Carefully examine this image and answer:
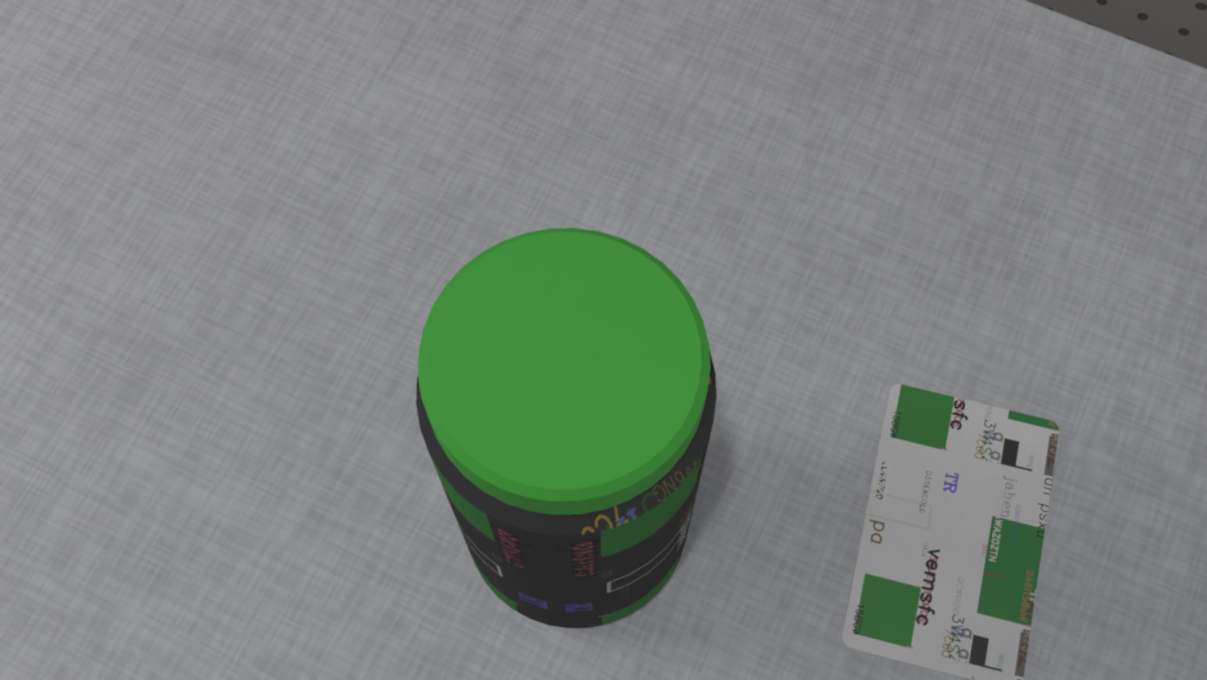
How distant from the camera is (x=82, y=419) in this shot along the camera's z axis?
43.2 centimetres

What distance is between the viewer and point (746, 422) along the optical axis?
1.416ft

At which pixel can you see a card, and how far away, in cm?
(953, 536), 41.7 cm

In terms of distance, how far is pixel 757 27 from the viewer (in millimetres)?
486

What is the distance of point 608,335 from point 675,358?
0.015 meters

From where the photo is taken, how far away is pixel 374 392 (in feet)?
1.429

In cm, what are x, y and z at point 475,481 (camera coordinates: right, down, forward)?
(-2.7, 3.0, 28.7)

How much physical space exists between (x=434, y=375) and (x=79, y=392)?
0.654 feet

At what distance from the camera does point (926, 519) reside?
0.419 metres

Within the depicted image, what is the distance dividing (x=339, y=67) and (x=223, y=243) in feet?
0.251

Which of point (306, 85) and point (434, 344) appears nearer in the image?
point (434, 344)

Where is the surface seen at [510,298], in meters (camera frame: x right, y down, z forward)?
(-0.020, -0.009, 0.293)

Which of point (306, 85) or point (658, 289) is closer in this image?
point (658, 289)

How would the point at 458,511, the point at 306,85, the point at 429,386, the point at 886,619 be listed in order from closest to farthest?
1. the point at 429,386
2. the point at 458,511
3. the point at 886,619
4. the point at 306,85

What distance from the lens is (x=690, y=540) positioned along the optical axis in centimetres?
41.8

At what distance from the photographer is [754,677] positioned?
0.402 metres

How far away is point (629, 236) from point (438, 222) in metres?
0.064

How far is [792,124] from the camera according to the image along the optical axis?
0.472 m
